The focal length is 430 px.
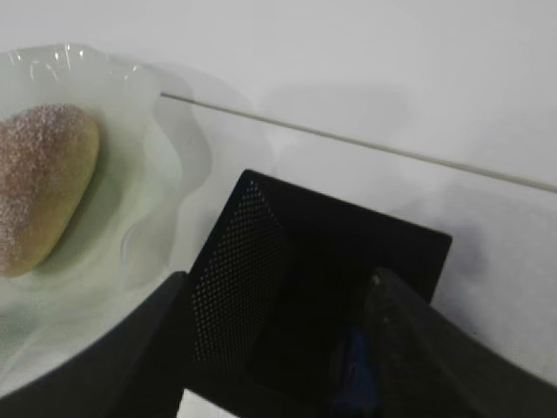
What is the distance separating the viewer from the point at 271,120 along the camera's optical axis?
11.42 inches

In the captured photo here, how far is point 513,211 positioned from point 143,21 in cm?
31.3

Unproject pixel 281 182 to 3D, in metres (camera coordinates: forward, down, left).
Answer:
(0.145, -0.003, 0.000)

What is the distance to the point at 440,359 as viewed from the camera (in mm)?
75

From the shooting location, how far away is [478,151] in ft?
0.811

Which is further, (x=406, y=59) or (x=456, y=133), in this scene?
(x=406, y=59)

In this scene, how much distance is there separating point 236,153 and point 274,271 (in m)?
0.104

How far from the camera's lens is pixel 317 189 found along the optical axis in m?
0.259

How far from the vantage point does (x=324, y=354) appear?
215 mm

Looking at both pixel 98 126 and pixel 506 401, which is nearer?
pixel 506 401

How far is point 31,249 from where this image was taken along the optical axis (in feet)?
0.818

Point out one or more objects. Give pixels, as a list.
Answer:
- black mesh pen holder (253,253)

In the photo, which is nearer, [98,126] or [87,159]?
[87,159]

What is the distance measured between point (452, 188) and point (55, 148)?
23.0 centimetres

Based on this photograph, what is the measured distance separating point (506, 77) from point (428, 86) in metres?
0.045

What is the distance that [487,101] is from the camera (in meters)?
0.259

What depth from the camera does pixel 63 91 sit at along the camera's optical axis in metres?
0.299

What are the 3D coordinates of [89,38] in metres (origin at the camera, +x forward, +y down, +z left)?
(0.368, -0.131, 0.163)
